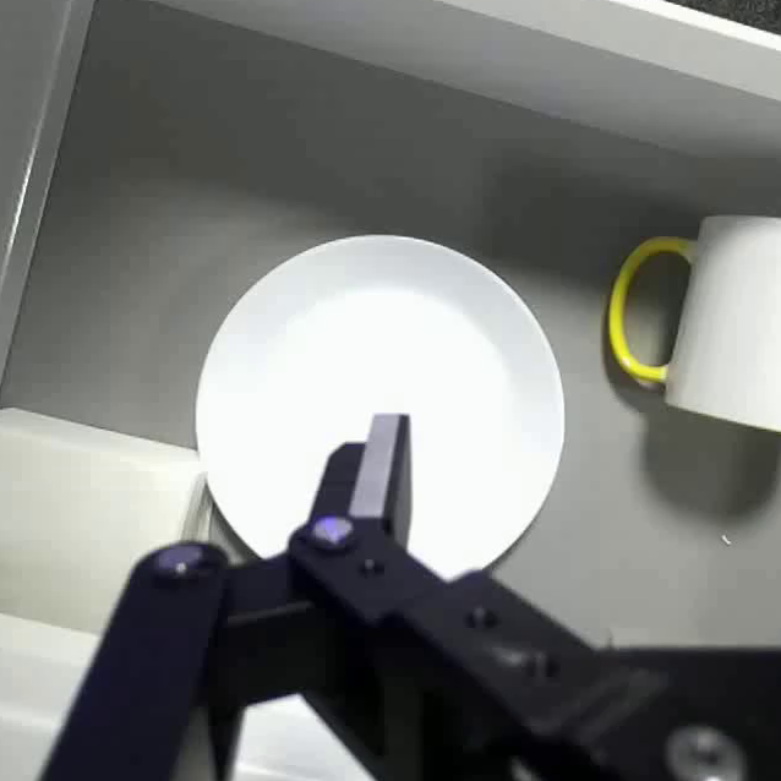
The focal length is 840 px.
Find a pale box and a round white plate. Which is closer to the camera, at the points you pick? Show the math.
Pale box: at (53, 503), depth ≈ 39.8 cm
Round white plate: at (383, 332), depth ≈ 44.7 cm
Depths: 39.8 < 44.7
Answer: pale box
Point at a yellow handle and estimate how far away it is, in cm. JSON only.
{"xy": [617, 320], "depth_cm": 44.5}
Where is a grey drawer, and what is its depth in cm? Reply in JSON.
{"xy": [187, 136], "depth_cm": 43.6}
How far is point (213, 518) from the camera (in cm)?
44.7
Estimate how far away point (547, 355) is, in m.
0.44
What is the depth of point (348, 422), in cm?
44.8
